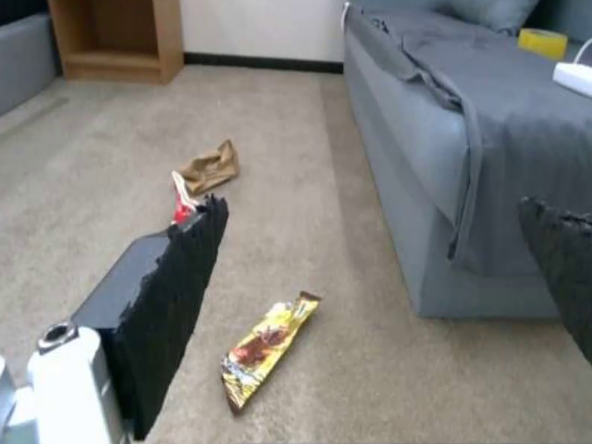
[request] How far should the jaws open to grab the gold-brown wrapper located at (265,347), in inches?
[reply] 2.7 in.
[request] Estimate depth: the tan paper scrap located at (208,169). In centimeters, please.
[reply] 95.5 cm.
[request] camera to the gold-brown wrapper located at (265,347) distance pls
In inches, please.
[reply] 23.2 in.
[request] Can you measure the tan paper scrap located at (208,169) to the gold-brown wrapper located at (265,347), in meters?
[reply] 0.502 m.
